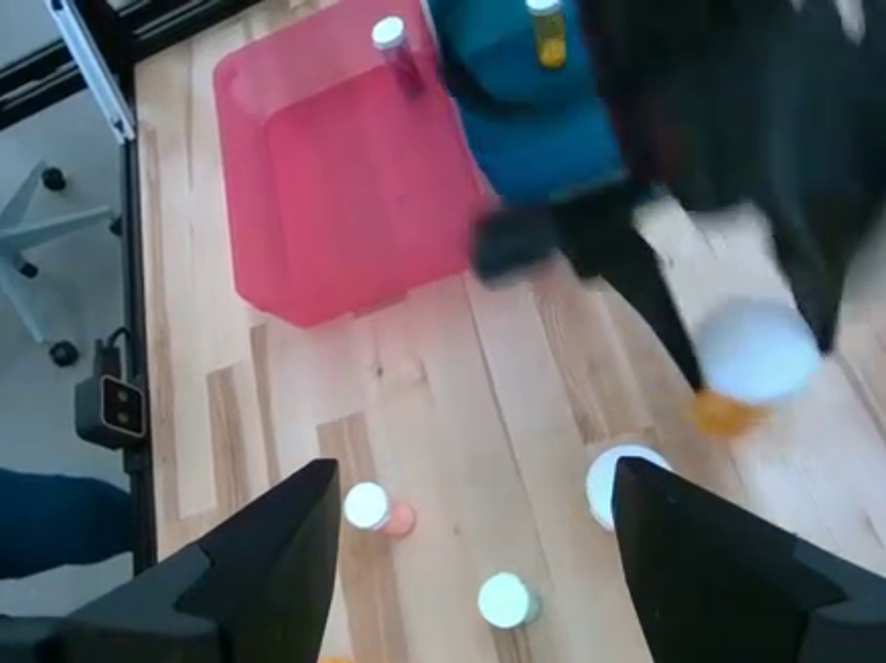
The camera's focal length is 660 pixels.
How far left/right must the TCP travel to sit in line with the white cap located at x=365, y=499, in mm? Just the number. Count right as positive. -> -34
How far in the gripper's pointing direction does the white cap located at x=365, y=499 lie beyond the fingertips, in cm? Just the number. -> 23.9
